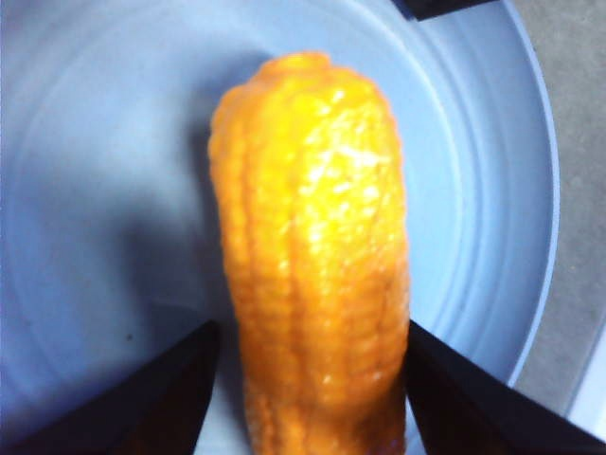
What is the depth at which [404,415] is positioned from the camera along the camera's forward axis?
0.111 metres

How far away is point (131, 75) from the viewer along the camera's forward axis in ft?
0.382

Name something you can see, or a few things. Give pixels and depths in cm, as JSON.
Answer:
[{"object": "corn", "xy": [312, 255], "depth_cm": 8.8}, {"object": "light-blue plate", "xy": [95, 190], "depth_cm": 11.5}]

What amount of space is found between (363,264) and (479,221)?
0.110m

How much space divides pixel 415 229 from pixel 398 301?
7.1 cm

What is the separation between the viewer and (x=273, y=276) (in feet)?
0.298

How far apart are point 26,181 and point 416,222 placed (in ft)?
0.414

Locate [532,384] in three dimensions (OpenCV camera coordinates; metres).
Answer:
(0.142, 0.100, 0.276)

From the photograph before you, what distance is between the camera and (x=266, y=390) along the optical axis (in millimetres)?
101

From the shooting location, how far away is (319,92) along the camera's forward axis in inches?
3.45

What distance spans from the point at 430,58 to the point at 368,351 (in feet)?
0.383

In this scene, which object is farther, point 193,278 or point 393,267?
point 193,278

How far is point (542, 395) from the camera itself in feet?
0.908

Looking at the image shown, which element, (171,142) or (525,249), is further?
(525,249)

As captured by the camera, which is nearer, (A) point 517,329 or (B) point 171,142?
(B) point 171,142

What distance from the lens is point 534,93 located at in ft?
0.660

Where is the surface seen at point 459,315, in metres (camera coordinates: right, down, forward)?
(0.062, 0.036, 0.179)

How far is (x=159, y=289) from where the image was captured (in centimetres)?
12.5
